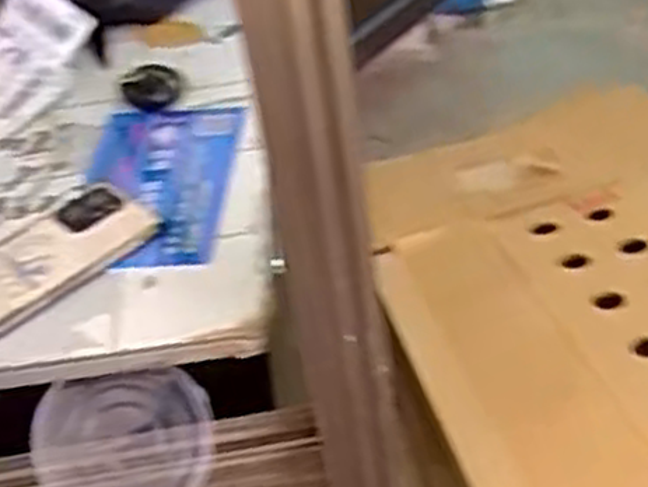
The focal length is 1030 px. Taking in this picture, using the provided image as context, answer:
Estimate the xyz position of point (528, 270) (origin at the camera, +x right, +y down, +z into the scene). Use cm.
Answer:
(18.2, 2.4, 90.8)

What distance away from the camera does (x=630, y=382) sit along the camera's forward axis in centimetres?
74.4

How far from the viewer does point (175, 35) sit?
0.935 metres

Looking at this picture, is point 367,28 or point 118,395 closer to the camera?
point 118,395

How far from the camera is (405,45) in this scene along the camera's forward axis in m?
2.797

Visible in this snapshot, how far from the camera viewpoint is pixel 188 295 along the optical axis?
0.654m

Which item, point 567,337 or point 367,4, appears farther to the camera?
point 367,4

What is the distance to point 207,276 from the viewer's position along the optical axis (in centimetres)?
66.1

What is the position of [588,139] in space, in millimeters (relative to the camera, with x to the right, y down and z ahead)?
(297, -117, 1148)

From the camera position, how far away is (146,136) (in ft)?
2.589

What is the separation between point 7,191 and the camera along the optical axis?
2.511 ft

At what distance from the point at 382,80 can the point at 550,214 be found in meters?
1.788

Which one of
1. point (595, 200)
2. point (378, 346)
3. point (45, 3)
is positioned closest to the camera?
point (378, 346)

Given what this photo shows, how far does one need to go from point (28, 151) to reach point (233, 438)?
0.289m

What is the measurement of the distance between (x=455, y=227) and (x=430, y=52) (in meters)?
1.842

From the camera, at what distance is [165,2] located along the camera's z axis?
3.263 ft

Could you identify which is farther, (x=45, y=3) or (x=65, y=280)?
(x=45, y=3)

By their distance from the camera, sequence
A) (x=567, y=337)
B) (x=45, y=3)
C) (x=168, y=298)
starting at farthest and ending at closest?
(x=45, y=3)
(x=567, y=337)
(x=168, y=298)

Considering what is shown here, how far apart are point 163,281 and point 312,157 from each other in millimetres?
179

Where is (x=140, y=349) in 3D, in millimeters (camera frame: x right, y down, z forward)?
(-109, 63, 613)

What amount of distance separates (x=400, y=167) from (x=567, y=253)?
12.54 inches

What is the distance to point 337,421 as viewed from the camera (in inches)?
24.33

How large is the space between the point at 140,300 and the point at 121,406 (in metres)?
0.073
